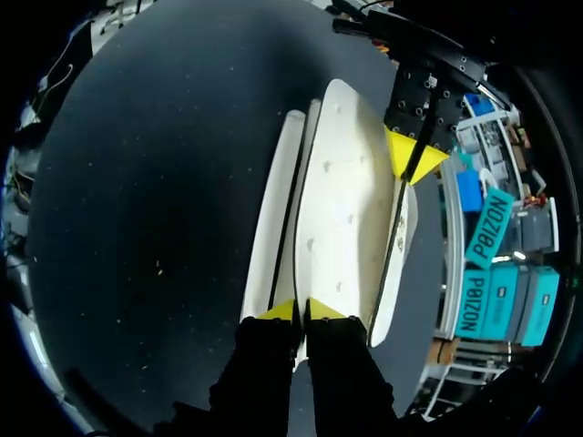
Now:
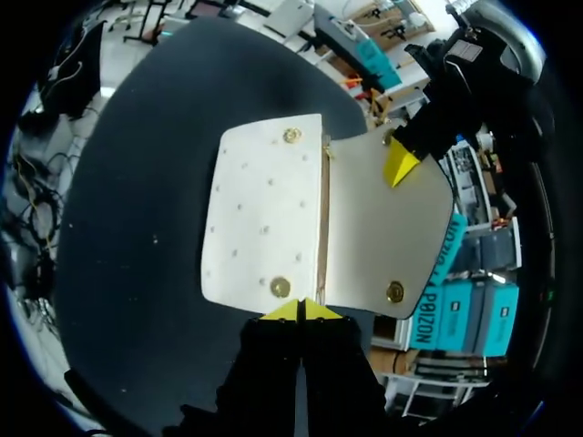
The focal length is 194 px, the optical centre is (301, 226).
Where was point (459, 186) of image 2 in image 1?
[490, 160]
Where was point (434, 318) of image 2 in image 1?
[480, 304]
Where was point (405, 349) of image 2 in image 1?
[451, 337]
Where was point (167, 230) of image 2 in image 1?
[180, 248]
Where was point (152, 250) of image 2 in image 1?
[158, 288]
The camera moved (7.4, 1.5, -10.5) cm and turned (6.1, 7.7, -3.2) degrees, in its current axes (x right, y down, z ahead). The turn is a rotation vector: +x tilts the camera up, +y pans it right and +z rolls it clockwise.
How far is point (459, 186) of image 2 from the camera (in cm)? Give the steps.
Same point in image 1: (490, 160)
Lens distortion: too large to triangulate
Depth ≈ 189.9 cm
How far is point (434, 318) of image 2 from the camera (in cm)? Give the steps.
Same point in image 1: (480, 304)
Lens distortion: too large to triangulate
Depth ≈ 71.7 cm
